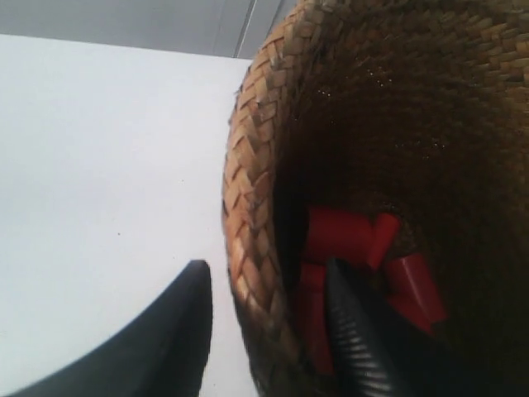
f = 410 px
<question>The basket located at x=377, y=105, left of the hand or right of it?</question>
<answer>right</answer>
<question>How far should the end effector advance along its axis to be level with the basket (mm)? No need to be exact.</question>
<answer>158</answer>
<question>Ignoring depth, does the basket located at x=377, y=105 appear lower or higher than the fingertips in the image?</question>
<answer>higher</answer>
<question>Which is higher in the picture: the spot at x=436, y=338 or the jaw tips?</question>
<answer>the jaw tips</answer>
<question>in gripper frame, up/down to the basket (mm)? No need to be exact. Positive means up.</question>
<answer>+25</answer>
